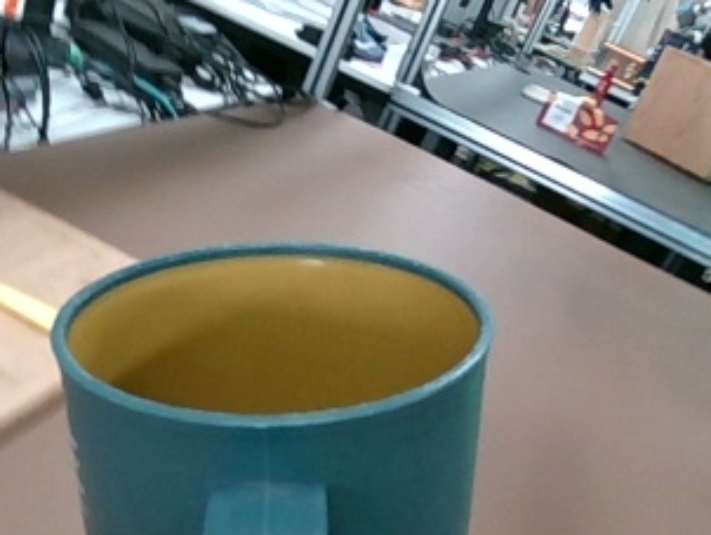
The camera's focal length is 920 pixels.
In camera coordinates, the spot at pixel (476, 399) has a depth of 0.160 m.
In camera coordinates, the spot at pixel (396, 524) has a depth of 0.147 m.
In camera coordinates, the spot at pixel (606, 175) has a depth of 2.350 m.
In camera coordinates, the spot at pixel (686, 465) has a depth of 0.897 m.
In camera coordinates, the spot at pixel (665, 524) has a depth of 0.762 m.
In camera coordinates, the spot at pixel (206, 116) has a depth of 1.320 m.
